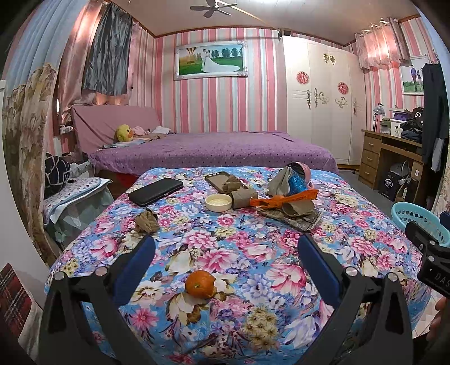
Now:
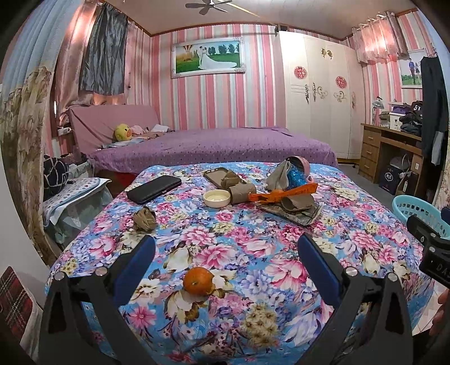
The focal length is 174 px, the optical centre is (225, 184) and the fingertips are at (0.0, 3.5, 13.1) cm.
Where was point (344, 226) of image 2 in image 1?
[343, 232]
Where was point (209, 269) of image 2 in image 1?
[210, 273]
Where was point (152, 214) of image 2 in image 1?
[155, 217]
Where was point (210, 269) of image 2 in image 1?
[211, 272]
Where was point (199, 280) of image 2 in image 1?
[201, 283]
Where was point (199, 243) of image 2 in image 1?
[201, 246]
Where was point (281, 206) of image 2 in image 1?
[281, 211]
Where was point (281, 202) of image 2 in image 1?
[281, 208]
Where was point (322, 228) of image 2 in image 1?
[322, 234]
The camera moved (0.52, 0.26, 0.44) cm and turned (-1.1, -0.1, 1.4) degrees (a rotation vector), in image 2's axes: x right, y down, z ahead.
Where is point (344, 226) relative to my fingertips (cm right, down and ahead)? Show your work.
In image 1: (343, 232)
Lens distortion: too large to triangulate
Depth by eye ≈ 26.6 cm
Right of the camera ≈ 22.5 cm
Down from the camera ≈ 8.0 cm
From the fingertips = (right, down, depth) - fingertips = (22.5, 8.0, 26.6) - (0.0, 3.5, 13.1) = (22.5, 4.5, 13.5) cm
Would closing now pinch that exact spot? no
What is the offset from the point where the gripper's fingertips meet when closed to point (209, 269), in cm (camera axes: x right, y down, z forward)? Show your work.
In image 1: (210, 273)
Lens distortion: too large to triangulate
Depth by eye ≈ 21.4 cm
Right of the camera ≈ -2.2 cm
Down from the camera ≈ 11.6 cm
From the fingertips = (right, down, depth) - fingertips = (-2.2, 11.6, 21.4) - (0.0, 3.5, 13.1) = (-2.2, 8.1, 8.3) cm
Would closing now pinch that exact spot? no
